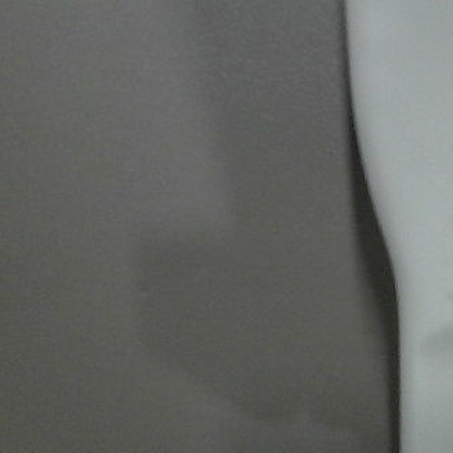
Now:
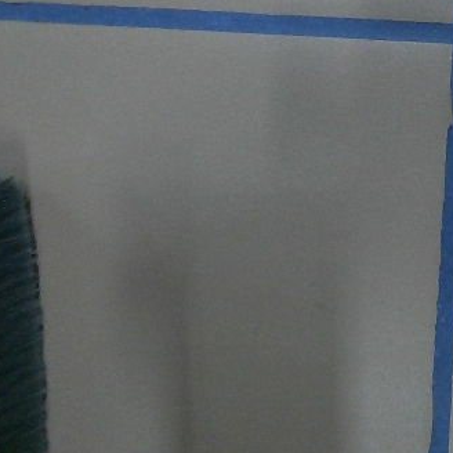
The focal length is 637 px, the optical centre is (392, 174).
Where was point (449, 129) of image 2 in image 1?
out of view
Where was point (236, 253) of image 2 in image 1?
out of view
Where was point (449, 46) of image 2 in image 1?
out of view
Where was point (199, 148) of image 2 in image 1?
out of view
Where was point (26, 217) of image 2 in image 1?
out of view
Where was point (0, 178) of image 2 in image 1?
out of view
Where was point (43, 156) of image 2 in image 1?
out of view
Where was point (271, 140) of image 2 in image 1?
out of view
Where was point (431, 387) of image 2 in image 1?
out of view
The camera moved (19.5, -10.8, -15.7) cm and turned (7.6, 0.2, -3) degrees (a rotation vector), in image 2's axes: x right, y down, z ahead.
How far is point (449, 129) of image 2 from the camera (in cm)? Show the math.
Match in image 1: out of view, so can't triangulate
Depth by eye: about 32.3 cm
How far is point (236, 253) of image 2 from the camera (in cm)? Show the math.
Match in image 1: out of view, so can't triangulate
Depth by eye: about 32.5 cm
